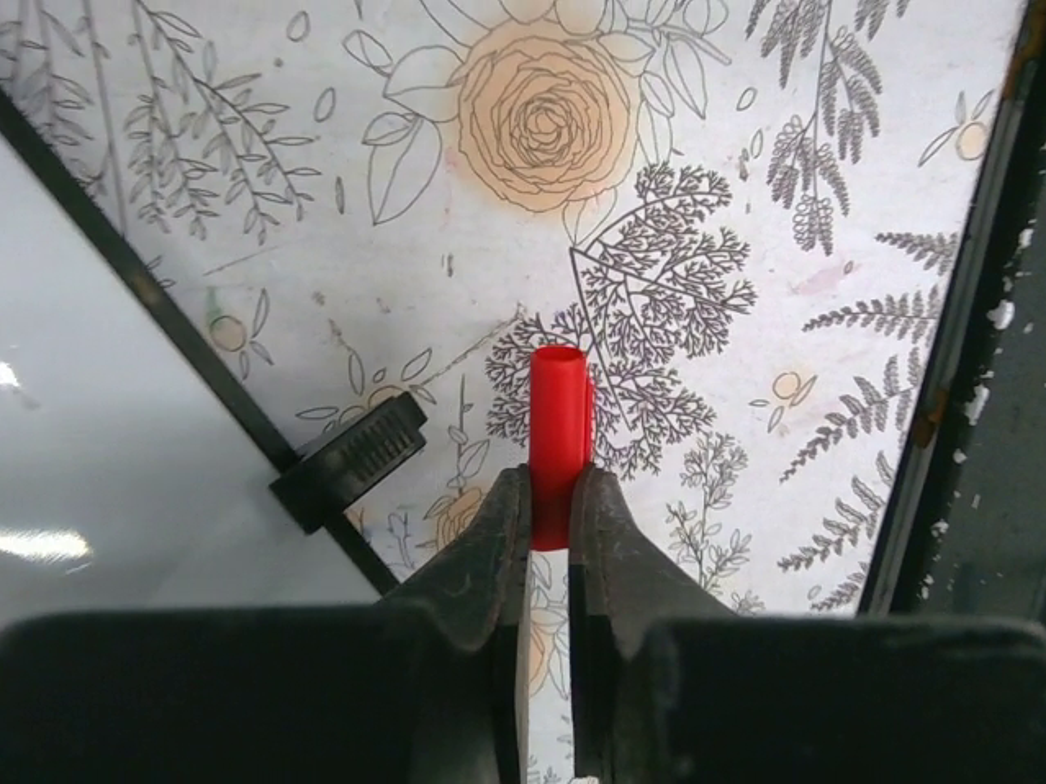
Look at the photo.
**Question:** What is the length of the red plastic cap at 562,390 at its widest or tallest, whichever is longer? No need to be exact.
**Answer:** Approximately 4 cm

**Question:** Tell me how far into the scene the red plastic cap at 562,390 sits, measured from the camera. No need to be exact.
**Answer:** Approximately 13 cm

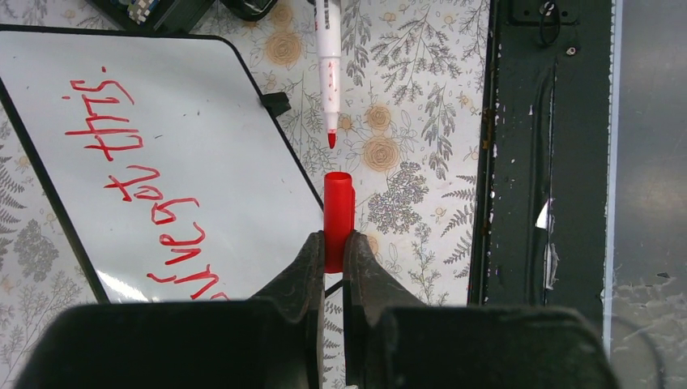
**Question:** Tell me how far into the scene the red plastic cap at 339,192 sits, measured from the camera. No need to be exact.
**Answer:** Approximately 13 cm

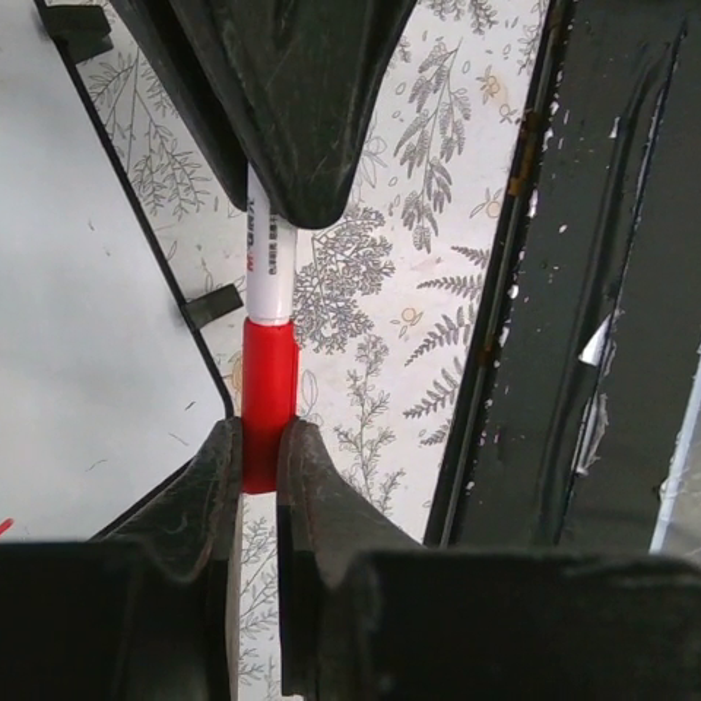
**Question:** Tell me how far into the scene the red plastic cap at 269,343 sits, measured from the camera. No need to be exact.
**Answer:** Approximately 13 cm

